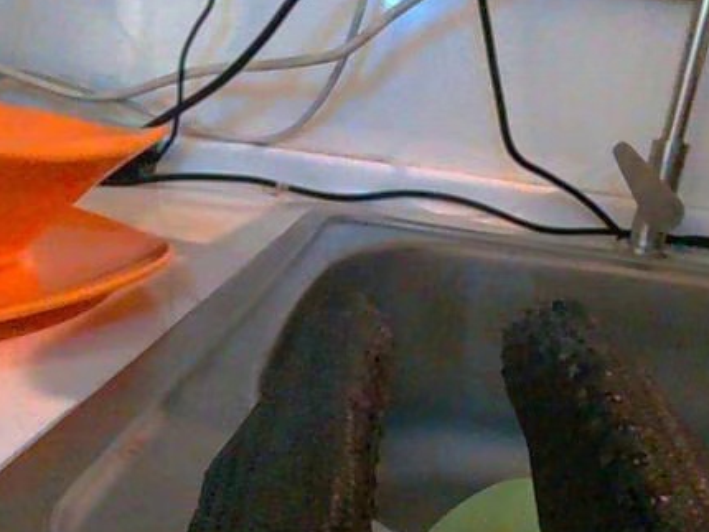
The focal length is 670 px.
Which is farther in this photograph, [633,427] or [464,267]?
[464,267]

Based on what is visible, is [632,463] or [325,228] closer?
[632,463]

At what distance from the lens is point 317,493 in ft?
0.20

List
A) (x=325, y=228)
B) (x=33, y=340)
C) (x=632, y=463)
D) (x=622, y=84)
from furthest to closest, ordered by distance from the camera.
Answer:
1. (x=622, y=84)
2. (x=325, y=228)
3. (x=33, y=340)
4. (x=632, y=463)

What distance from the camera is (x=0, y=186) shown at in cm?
23.5

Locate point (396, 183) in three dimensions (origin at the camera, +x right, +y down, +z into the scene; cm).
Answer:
(3.7, -7.1, 56.9)

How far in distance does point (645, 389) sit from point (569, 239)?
493mm

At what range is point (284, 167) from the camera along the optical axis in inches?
22.61

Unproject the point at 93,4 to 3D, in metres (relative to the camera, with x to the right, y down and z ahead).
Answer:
(-0.216, -0.217, 0.568)

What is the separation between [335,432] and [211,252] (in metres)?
0.33

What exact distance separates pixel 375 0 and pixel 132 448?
445mm

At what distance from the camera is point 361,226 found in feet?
1.60

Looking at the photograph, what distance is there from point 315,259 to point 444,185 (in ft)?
0.67

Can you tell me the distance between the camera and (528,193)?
0.55m

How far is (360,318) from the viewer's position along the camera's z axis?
9.5 cm

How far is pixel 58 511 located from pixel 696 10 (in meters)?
0.51

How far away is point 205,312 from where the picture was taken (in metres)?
0.28

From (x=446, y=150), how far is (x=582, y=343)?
1.636ft

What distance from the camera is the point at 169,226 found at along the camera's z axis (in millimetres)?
433

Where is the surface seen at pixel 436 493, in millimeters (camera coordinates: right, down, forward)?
(58, 162, 464)

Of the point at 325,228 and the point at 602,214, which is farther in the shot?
the point at 602,214

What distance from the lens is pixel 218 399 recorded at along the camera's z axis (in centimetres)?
20.3

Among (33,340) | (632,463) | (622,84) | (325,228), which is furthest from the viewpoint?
(622,84)
